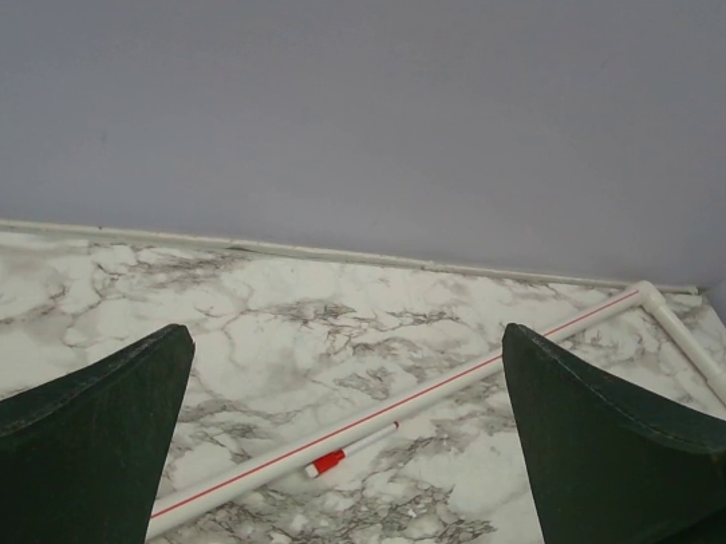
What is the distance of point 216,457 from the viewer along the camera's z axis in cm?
48.0

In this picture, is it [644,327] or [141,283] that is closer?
[141,283]

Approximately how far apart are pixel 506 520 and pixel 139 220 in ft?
1.679

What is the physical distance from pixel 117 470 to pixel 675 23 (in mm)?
570

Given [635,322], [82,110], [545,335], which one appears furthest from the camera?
[635,322]

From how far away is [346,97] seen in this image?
49.8 cm

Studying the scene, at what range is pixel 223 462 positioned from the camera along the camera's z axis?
47.9 cm

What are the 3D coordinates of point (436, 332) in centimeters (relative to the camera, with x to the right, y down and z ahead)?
(9.1, 7.6, 65.7)

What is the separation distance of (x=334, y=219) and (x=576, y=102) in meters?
0.297

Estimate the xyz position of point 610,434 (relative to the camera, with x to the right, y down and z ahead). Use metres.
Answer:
(0.039, 0.026, 0.082)

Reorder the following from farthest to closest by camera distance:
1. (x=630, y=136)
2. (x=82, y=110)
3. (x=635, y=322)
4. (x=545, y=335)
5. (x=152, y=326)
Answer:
(x=635, y=322) > (x=545, y=335) > (x=630, y=136) > (x=152, y=326) > (x=82, y=110)

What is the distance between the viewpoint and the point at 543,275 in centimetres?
79.5

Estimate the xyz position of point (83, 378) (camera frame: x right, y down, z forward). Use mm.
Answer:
(-55, 21, 104)

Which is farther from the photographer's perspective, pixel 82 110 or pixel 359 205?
pixel 359 205

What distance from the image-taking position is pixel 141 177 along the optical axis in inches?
21.47

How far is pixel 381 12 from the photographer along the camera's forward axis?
43.2cm

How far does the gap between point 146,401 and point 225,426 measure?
1.325 ft

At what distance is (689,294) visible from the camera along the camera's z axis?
2.947 feet

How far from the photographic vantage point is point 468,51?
18.61 inches

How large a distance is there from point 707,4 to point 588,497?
54.3 centimetres

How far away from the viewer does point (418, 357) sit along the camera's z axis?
0.624 meters

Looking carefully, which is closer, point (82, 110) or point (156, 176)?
point (82, 110)

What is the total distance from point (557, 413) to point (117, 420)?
9.0 cm
